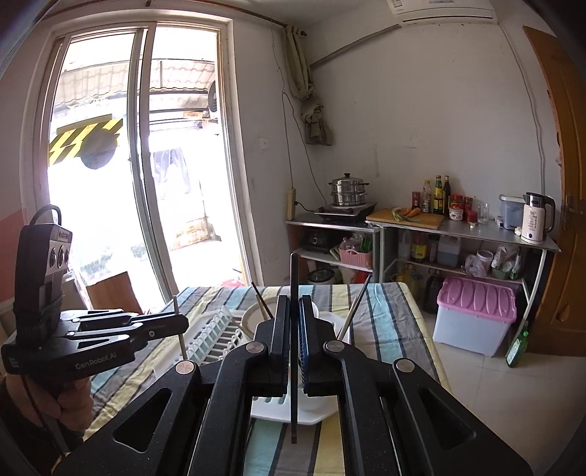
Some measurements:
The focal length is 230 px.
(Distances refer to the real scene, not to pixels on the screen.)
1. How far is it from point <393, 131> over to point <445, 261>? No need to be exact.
About 1.0 meters apart.
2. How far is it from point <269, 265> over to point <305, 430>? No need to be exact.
About 1.5 meters apart.
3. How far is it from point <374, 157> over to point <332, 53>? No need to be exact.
About 1.0 meters apart.
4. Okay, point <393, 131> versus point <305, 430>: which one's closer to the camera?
Should be point <305, 430>.
